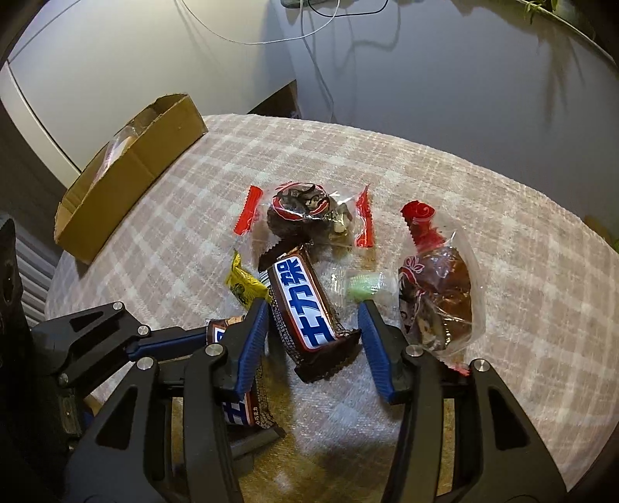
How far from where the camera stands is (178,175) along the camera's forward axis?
0.786 ft

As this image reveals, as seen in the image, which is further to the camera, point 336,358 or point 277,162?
point 277,162

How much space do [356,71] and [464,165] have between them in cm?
52.0

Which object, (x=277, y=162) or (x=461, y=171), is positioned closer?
(x=461, y=171)

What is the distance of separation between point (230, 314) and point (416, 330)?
109 millimetres

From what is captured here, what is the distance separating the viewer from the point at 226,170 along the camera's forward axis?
217 mm

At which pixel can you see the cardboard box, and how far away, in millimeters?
(128,181), 216 millimeters

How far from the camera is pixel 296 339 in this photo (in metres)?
0.11

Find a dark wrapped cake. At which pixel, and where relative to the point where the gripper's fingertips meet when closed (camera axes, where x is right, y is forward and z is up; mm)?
(300, 211), offset (-7, 4, 55)

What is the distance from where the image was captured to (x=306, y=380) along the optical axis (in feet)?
0.35

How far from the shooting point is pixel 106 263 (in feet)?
0.65

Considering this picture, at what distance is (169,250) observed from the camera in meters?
0.18

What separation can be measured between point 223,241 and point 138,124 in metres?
0.35

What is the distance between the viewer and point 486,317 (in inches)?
4.07

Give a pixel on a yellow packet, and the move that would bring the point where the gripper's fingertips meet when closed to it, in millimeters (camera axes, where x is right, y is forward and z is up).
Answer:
[244, 286], offset (-38, -1, 13)

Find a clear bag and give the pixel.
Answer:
[439,293]

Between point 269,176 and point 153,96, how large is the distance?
39.7 centimetres

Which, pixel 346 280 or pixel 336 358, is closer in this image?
pixel 336 358

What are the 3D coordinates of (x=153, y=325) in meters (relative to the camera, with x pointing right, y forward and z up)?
(-0.121, 0.147, -0.062)

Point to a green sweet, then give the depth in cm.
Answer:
(361, 284), 13.2 cm

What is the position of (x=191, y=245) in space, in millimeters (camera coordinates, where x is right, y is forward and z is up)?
(-98, 178, -1)

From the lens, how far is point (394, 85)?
1.561 ft
